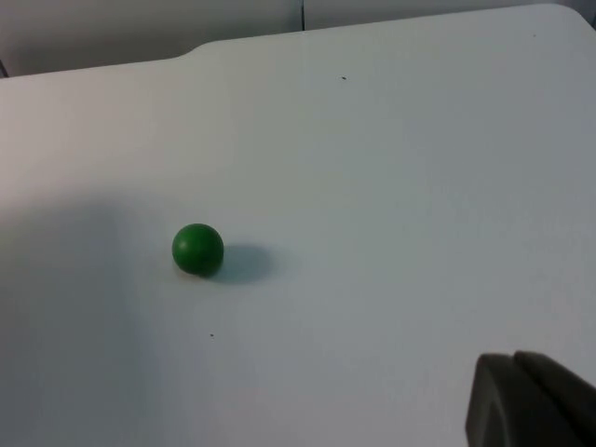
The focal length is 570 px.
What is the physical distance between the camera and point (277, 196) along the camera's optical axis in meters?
0.543

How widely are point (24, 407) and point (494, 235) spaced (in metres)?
0.399

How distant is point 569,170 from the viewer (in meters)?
0.548

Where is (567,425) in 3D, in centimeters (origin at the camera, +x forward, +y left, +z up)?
(9.2, -4.3, -3.0)

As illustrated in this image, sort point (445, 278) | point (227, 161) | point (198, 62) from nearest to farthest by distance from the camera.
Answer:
point (445, 278)
point (227, 161)
point (198, 62)

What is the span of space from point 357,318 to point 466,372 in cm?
9.0

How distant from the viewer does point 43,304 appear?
472 millimetres

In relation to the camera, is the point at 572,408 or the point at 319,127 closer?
the point at 572,408

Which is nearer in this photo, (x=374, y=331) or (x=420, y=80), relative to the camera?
(x=374, y=331)

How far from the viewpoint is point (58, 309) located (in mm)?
468

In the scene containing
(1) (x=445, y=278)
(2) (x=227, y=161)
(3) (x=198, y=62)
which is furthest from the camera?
(3) (x=198, y=62)

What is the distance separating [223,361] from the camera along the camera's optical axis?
0.429 meters

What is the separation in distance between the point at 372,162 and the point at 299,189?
0.081m

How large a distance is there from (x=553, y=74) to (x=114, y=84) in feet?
1.674

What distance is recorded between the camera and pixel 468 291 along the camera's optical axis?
46.1cm

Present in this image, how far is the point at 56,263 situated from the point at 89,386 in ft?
0.432

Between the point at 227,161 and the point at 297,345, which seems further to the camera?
the point at 227,161

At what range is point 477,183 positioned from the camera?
1.777ft

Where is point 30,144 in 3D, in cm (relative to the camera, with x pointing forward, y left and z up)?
(61.1, 28.4, 10.1)

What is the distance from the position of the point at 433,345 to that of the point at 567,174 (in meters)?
0.240

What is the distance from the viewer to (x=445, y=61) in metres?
0.679

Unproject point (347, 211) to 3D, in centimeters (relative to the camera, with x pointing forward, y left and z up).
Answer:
(52.5, -4.7, 2.6)

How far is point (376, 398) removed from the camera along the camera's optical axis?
40.5 cm
